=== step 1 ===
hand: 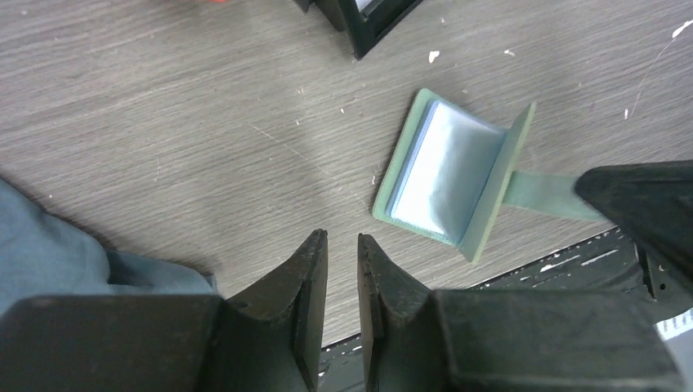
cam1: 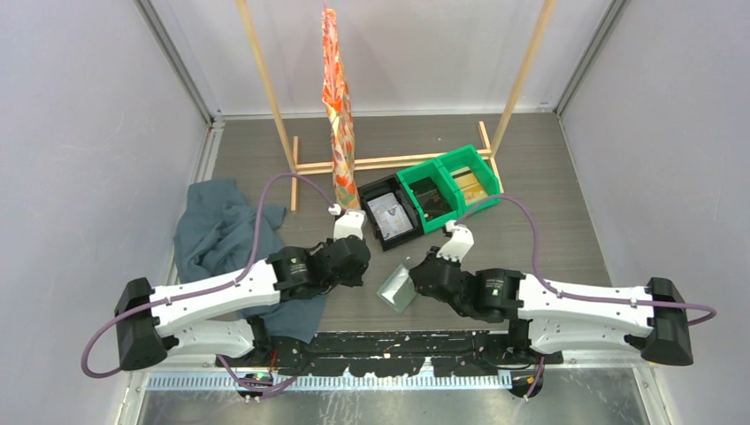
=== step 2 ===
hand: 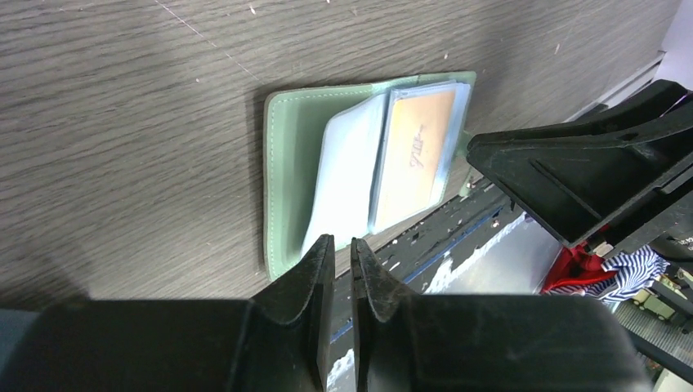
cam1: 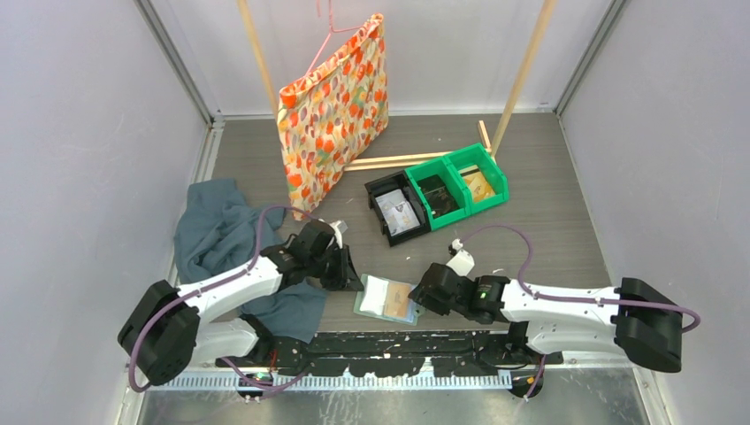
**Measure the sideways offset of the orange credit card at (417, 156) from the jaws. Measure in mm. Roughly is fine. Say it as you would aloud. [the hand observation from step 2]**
Forty-seven millimetres right

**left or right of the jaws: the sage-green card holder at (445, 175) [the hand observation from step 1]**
Right

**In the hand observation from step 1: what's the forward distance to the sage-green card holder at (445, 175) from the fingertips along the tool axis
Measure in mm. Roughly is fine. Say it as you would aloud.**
One hundred twelve millimetres

